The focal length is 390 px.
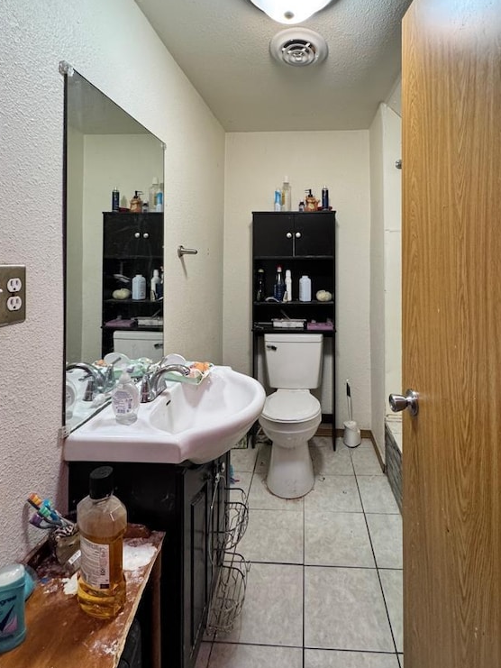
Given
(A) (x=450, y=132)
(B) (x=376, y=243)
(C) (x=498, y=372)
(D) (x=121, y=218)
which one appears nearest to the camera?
(C) (x=498, y=372)

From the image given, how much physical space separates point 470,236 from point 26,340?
94 centimetres

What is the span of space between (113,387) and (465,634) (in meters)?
1.09

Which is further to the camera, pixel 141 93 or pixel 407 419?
pixel 141 93

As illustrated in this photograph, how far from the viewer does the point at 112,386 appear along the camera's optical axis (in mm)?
1291

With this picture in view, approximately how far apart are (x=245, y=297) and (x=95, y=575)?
2.37 meters

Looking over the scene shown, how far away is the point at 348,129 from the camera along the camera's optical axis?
2.74m

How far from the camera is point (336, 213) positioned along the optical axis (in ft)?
9.15

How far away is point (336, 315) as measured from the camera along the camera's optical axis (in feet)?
9.29

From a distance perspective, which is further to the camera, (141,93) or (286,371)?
(286,371)

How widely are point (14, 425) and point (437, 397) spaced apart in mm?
915

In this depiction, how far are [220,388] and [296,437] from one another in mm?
791

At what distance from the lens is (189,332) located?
215 centimetres

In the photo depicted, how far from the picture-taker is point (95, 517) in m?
0.78

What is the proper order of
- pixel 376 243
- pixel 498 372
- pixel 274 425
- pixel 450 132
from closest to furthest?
pixel 498 372 → pixel 450 132 → pixel 274 425 → pixel 376 243

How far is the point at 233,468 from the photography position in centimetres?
252

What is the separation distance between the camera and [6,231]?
82cm

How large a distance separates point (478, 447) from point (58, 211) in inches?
42.0

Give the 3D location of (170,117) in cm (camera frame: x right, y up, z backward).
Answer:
(-37, 100, -179)

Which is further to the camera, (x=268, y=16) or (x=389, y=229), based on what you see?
(x=389, y=229)

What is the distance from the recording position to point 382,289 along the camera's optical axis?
7.91ft

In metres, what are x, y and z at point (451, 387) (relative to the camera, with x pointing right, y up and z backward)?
(0.40, -0.11, -0.77)

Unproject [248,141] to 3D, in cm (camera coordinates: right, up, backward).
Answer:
(-1, 142, -286)
